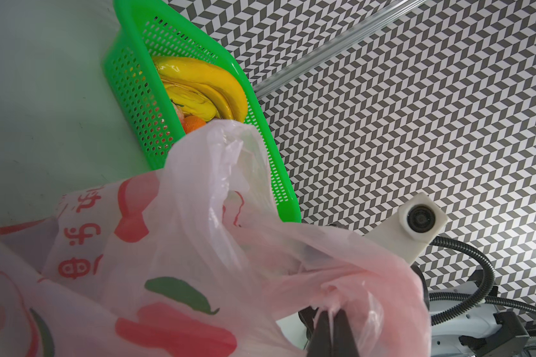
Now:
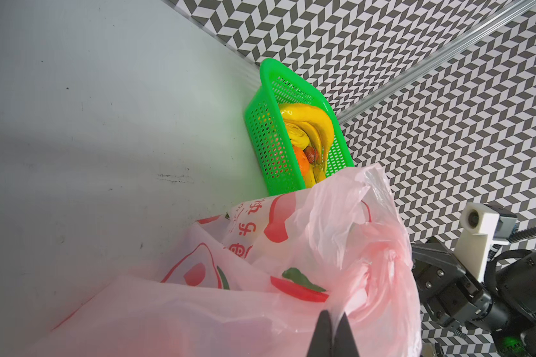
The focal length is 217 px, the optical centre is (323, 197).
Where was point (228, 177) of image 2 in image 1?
[74, 155]
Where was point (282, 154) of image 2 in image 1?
[164, 123]
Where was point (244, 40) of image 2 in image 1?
out of view
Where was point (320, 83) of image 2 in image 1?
[231, 42]
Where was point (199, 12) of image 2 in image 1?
out of view
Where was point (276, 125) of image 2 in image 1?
[149, 81]
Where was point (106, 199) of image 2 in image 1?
out of view
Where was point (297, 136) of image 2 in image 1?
[194, 103]
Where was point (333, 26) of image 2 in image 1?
out of view
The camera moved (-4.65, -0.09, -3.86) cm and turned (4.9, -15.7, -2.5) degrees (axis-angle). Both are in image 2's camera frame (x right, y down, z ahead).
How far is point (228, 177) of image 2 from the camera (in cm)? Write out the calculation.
In image 1: (74, 155)
Lens distortion: small
Corrected for the turn = (74, 155) rotated by (-4.9, 15.7, 2.5) degrees = (184, 174)
Shift in x = 184 - 228 = -44 px
Pixels from centre = 184 - 323 = -139 px
Depth = (focal length * move right - pixels from centre * move ahead) / shift = (217 * (-4.65) - (-139) * (-3.86)) / (-44) = (-1009.05 - 536.54) / (-44) = -1545.59 / (-44) = 35.1 cm
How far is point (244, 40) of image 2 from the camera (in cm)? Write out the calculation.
In image 1: out of view, so can't triangulate
Depth by eye: about 46.2 cm
